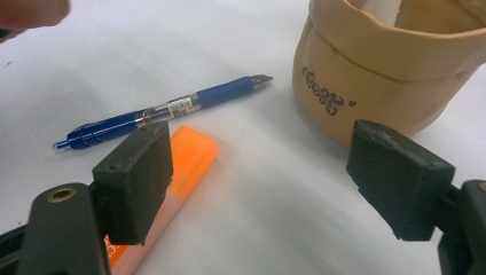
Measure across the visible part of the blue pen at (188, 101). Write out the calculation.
True span ≈ 14.6 cm
Edge pixels: (54, 146), (269, 75)
Apparent span = √((269 − 54)² + (146 − 75)²) = 226 px
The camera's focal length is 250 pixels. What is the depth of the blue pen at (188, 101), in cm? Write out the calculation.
Distance from the camera = focal length × true span / apparent span = 250 × 14.6 / 226 = 16.2 cm
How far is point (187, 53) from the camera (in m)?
0.209
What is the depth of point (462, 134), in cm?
14.3
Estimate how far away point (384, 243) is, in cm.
11.4
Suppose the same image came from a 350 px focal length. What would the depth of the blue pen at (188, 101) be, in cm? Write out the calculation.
Distance from the camera = focal length × true span / apparent span = 350 × 14.6 / 226 = 22.6 cm
